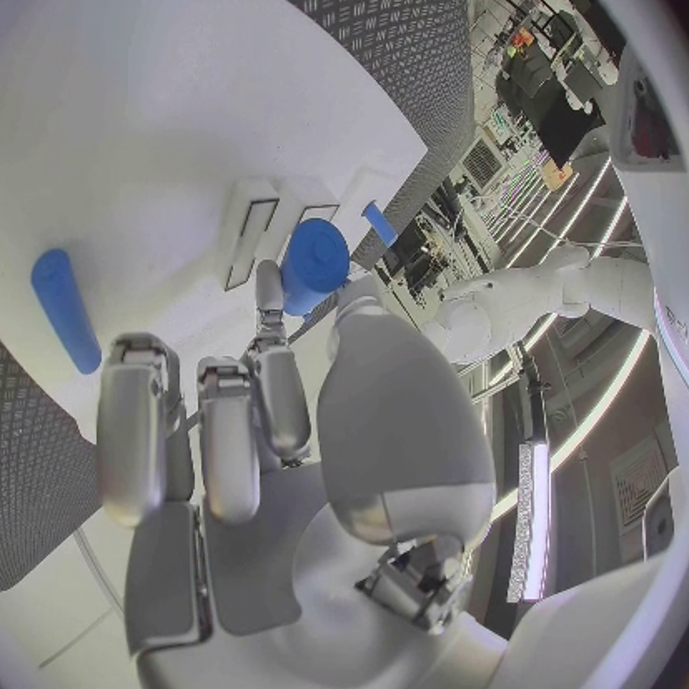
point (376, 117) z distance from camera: 0.127 m.
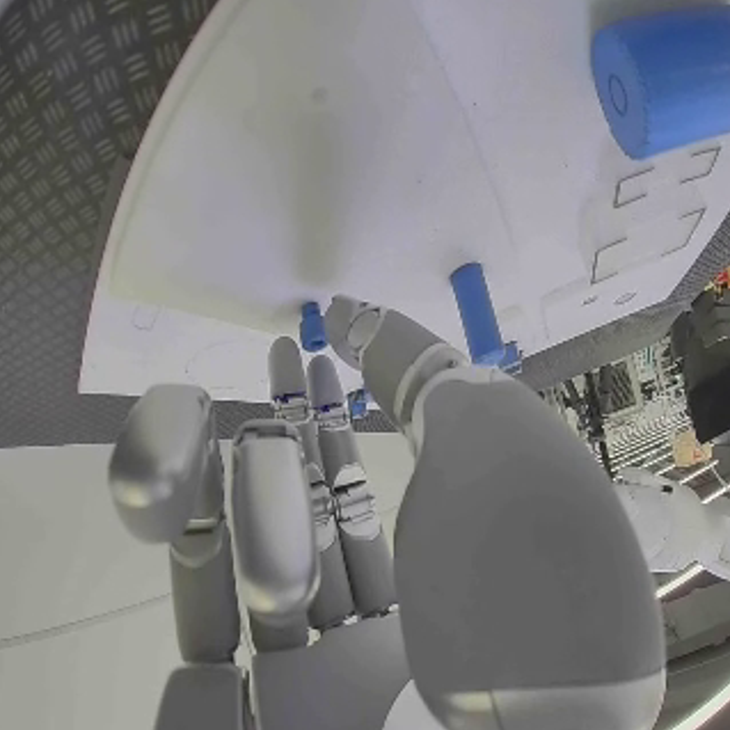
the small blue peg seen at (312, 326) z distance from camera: 0.135 m.
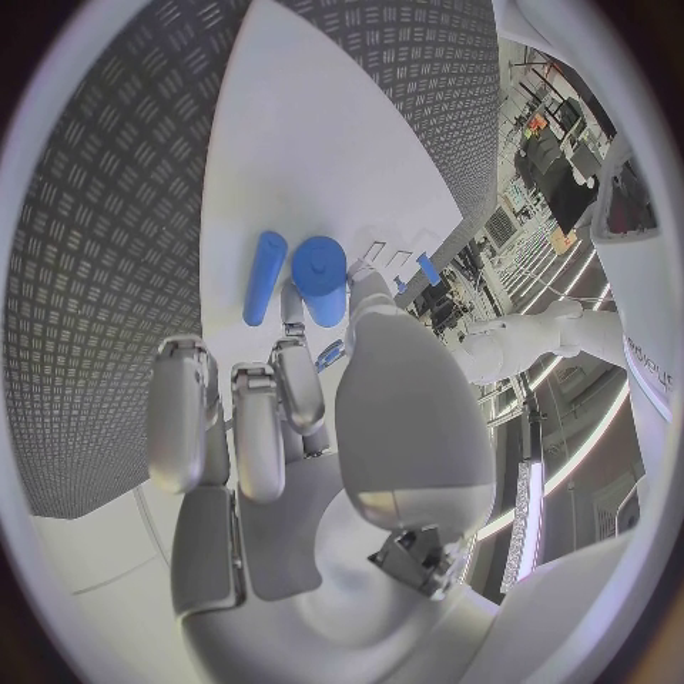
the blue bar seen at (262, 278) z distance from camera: 0.089 m.
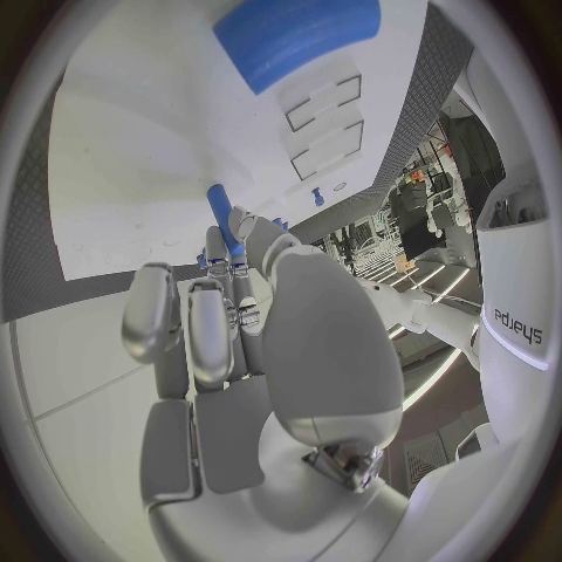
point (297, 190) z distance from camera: 0.197 m.
